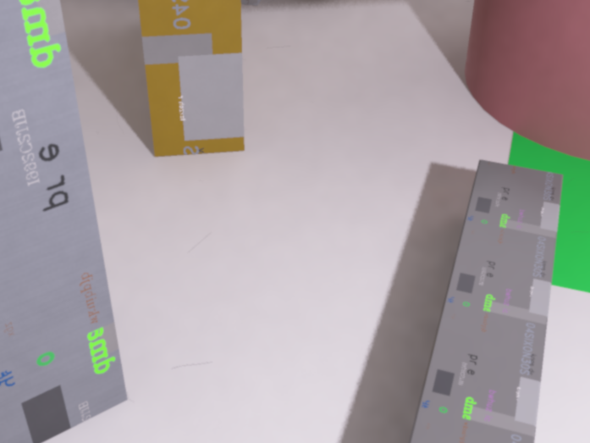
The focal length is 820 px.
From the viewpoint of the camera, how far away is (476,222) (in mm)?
381

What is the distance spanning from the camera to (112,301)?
389 mm

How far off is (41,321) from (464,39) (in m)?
0.417

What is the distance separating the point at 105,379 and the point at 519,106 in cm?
30.1

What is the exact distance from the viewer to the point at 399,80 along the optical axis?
0.557 meters

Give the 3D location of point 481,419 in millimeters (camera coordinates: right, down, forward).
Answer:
(66, 70, 294)

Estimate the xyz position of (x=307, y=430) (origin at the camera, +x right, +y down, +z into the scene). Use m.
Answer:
(0.005, 0.085, 0.334)

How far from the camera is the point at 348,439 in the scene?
1.088 ft

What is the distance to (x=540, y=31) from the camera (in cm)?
46.2

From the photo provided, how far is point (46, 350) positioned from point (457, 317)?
6.31 inches

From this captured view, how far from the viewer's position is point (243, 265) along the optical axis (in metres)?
0.411

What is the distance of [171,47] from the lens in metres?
0.439

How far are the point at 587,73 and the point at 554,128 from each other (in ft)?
0.137

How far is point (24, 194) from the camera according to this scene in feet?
0.850

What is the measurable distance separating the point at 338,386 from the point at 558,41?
9.31 inches

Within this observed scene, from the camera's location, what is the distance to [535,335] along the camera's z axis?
32.6 centimetres

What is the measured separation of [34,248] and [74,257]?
0.66 inches

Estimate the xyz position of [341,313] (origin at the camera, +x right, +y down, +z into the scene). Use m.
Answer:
(0.022, 0.043, 0.386)
